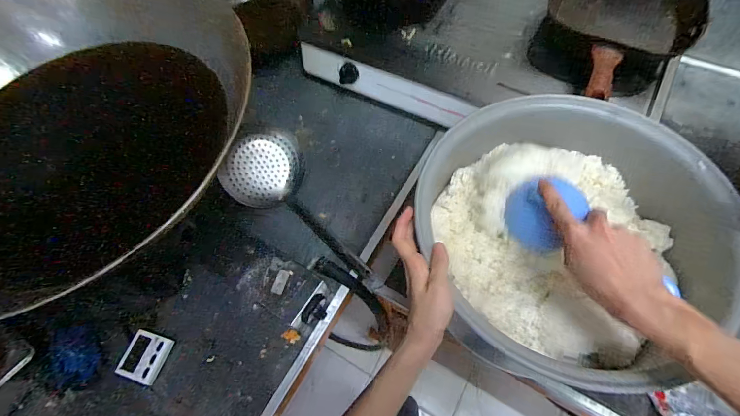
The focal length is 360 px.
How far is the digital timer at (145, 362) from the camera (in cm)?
59.2
